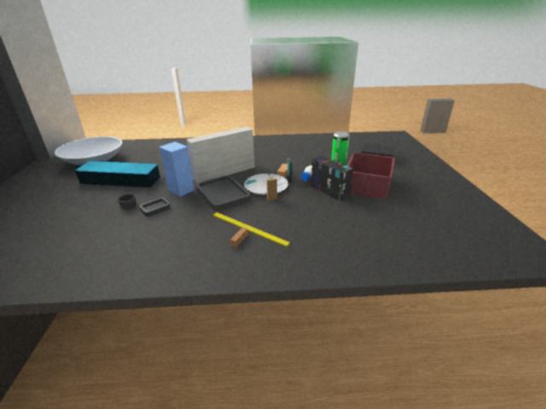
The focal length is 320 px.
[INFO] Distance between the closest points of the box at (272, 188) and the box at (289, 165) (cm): 10.6cm
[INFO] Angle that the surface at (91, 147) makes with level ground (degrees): 38 deg
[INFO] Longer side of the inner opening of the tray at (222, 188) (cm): 15.2cm
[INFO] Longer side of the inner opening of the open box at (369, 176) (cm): 15.2cm
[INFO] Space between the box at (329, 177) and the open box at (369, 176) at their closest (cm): 1.1cm
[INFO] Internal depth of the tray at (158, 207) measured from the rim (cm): 1.1cm
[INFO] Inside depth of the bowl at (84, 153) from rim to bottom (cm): 5.3cm
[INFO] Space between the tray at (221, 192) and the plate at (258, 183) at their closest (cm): 1.0cm
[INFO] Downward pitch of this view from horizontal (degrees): 31 deg
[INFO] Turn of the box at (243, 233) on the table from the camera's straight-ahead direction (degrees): 26 deg
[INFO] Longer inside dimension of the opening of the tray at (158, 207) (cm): 6.3cm
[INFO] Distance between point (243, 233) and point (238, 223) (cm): 6.7cm
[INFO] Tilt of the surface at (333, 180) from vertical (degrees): 0 deg
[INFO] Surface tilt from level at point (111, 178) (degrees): 90 deg
